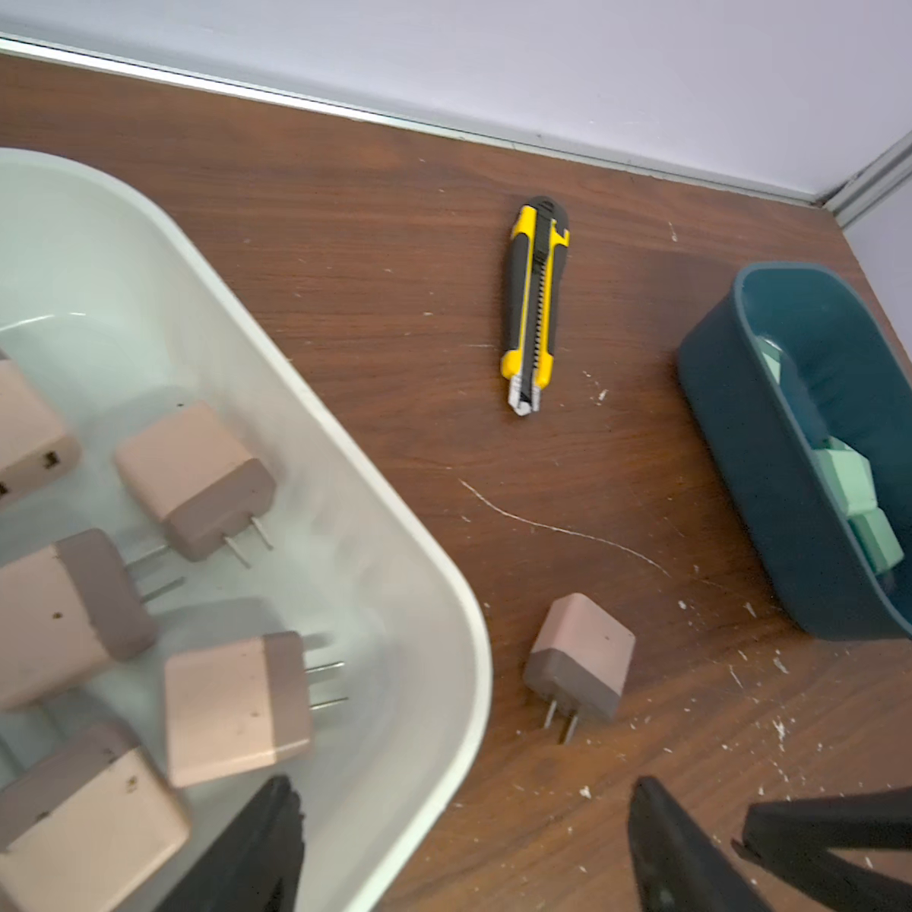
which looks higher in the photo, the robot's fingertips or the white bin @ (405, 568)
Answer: the white bin @ (405, 568)
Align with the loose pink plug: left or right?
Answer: right
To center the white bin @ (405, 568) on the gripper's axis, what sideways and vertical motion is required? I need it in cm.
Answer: 2 cm left, then 2 cm down
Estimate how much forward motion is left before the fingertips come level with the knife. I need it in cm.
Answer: 28 cm
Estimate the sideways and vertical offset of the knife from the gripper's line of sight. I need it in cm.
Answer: 5 cm right, then 4 cm up
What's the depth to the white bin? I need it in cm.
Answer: 19 cm
